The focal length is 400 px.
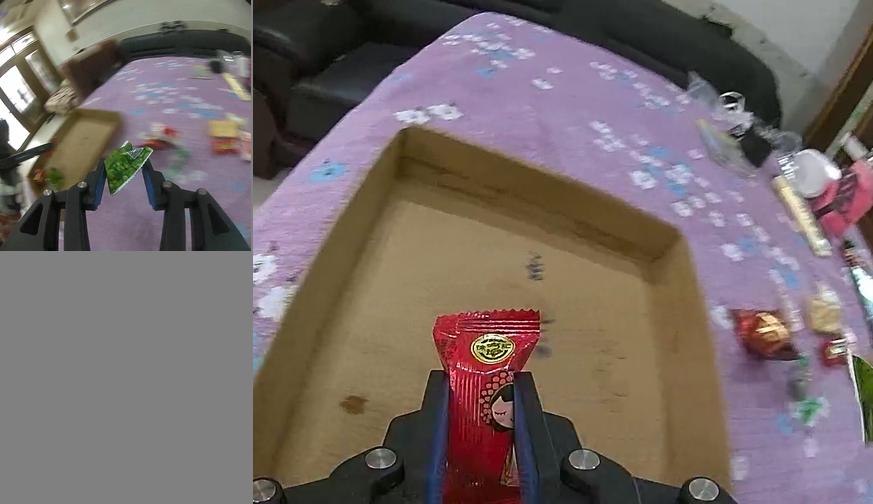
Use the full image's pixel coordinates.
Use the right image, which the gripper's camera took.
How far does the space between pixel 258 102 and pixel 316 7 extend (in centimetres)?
40.2

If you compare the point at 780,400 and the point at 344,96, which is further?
the point at 344,96

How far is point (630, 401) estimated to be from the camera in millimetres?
206

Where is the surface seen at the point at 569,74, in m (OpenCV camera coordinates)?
(0.019, -0.247, 0.513)

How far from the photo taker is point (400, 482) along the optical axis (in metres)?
0.064

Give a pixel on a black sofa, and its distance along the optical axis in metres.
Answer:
(548, 5), 1.241 metres

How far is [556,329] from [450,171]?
4.66 inches

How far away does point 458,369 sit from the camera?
0.362 ft

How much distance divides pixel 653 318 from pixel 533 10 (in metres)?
1.361

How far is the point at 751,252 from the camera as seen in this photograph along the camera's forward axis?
0.390 metres

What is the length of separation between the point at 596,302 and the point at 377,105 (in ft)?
0.750

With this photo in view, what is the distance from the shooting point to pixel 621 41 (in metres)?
1.347

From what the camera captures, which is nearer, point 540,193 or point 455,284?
point 455,284

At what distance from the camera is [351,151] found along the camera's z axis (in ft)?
0.774

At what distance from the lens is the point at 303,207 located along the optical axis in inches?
7.47

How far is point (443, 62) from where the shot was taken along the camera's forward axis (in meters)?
0.380

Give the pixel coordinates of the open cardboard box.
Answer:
(535,197)

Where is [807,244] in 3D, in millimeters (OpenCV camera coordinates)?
(364, -16, 502)

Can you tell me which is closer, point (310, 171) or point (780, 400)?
point (310, 171)

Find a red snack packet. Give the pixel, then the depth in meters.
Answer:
(486, 403), 0.106 meters
